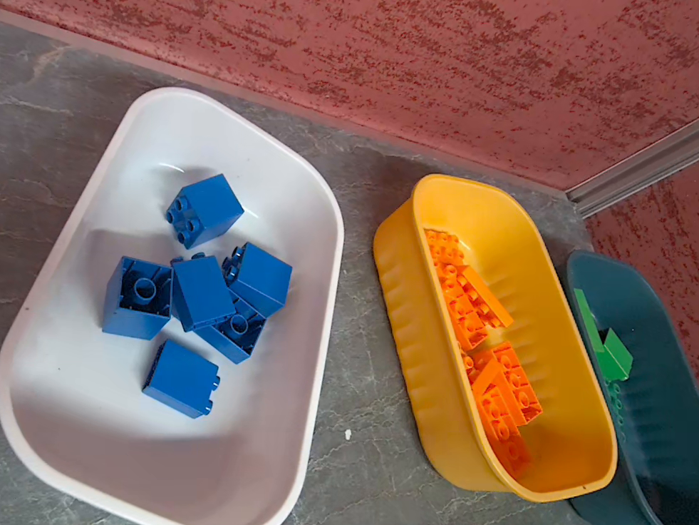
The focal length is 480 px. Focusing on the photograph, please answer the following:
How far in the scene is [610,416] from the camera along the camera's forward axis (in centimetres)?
46.2

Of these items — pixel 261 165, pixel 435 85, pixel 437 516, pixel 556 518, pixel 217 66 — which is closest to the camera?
pixel 261 165

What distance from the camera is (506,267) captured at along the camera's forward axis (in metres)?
0.529

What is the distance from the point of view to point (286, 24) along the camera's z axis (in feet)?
1.388

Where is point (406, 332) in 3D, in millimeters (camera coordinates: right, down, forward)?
(41, 53, 416)

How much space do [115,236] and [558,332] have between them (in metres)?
0.391

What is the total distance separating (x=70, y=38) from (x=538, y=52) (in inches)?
17.02

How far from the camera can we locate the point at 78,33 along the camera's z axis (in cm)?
36.1

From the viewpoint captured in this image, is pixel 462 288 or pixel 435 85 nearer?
pixel 462 288

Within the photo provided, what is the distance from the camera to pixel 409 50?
1.600ft

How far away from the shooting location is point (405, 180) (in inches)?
21.30

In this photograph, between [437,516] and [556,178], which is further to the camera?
[556,178]

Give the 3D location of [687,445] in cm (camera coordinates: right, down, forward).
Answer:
(31.2, 16.8, 56.9)

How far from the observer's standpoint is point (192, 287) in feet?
0.917

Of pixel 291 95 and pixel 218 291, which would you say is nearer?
pixel 218 291

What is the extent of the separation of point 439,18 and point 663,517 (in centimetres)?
48.3

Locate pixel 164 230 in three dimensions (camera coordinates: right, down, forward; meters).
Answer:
(-0.132, -0.022, 0.327)

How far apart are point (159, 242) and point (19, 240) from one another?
93mm

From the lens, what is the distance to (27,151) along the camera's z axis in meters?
0.284

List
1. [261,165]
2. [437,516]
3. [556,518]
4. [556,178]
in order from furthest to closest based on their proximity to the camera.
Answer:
[556,178] → [556,518] → [437,516] → [261,165]

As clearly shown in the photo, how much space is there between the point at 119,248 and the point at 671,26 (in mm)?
542

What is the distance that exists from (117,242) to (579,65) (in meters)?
0.489

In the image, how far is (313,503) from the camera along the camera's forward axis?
324mm
